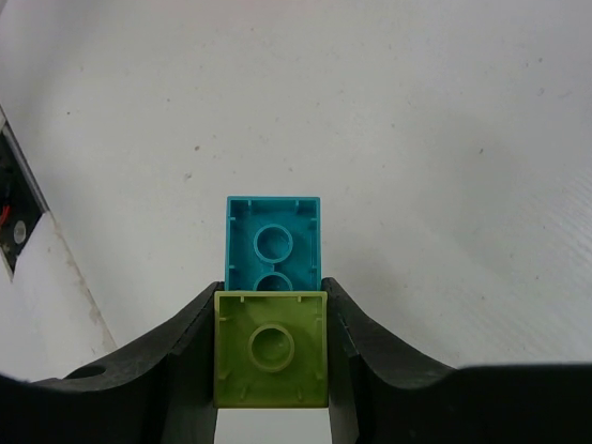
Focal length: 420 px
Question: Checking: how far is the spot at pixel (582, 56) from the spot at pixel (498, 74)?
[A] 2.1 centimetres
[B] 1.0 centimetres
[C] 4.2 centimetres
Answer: C

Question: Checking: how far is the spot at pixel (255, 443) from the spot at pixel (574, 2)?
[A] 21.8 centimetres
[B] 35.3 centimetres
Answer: B

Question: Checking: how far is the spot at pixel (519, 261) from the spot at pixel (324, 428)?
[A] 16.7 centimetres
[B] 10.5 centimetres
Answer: A

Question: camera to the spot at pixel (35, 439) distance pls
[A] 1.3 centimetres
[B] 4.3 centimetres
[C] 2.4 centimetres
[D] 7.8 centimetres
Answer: B

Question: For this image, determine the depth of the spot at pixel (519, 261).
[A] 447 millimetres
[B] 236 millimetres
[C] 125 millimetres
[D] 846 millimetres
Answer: B

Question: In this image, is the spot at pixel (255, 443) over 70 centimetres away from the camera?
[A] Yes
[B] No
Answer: B

